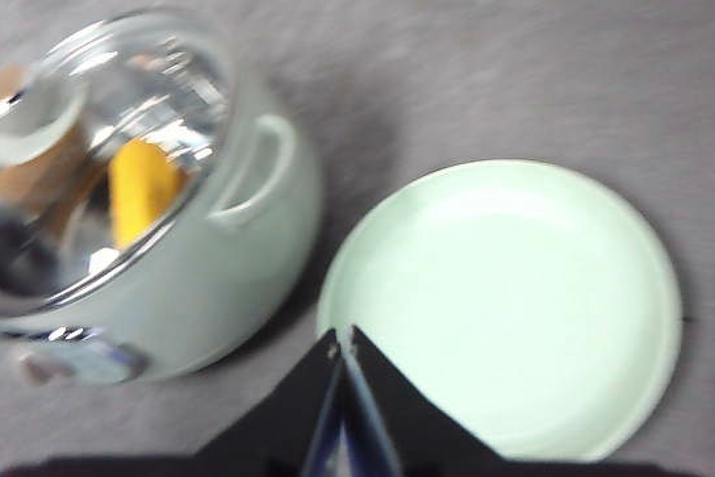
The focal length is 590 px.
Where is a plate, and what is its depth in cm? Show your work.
Position in the image: (513, 285)
Edge pixels: (380, 203), (661, 393)
Apparent size = sqrt((661 - 380)^2 + (393 - 203)^2) = 339 px
Physical size ≈ 19.9 cm
Distance = focal length * physical size / apparent size = 590 * 19.9 / 339 = 34.6 cm
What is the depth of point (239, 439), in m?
0.08
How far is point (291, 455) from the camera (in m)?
0.08
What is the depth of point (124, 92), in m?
0.47
